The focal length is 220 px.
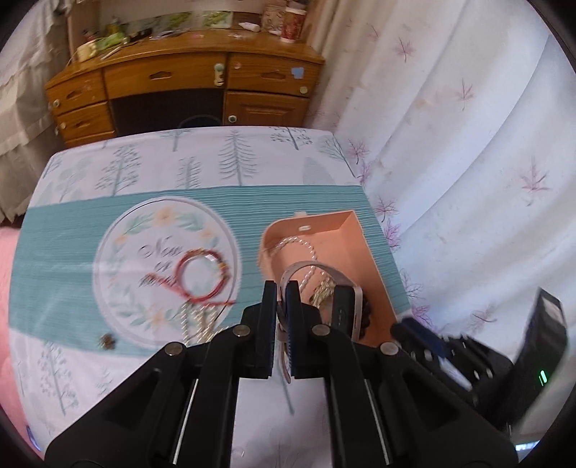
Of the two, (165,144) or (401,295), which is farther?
(165,144)

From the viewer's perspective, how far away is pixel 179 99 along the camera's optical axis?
682 mm

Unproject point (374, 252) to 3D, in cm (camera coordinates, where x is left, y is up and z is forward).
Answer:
(-14.2, -4.0, 31.8)

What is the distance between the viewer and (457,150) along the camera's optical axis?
0.28 m

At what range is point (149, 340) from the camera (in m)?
0.19

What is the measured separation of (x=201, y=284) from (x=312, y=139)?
350mm

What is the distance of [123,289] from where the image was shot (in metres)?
0.21

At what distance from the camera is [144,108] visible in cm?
66.4

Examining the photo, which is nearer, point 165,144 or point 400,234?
point 165,144

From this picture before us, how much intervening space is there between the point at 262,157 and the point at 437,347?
0.37m

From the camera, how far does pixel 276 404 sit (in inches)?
7.30

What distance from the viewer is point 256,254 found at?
0.28 meters

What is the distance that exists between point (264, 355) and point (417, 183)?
0.48 m

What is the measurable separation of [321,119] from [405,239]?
0.55m

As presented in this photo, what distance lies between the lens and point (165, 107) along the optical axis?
69.0 centimetres

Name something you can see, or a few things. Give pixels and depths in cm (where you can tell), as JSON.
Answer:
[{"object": "teal mat", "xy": [54, 252]}, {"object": "open peach box", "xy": [355, 230], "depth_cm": 28.4}, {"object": "white curtain", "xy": [468, 144]}, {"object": "wristwatch", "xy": [346, 310]}, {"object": "red cord bracelet", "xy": [200, 275]}, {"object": "wooden desk", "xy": [180, 83], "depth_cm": 62.6}]

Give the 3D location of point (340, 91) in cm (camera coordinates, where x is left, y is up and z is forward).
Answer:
(-19.0, 44.3, 61.7)

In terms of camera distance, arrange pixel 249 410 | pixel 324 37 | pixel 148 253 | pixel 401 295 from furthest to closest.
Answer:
pixel 324 37, pixel 401 295, pixel 148 253, pixel 249 410
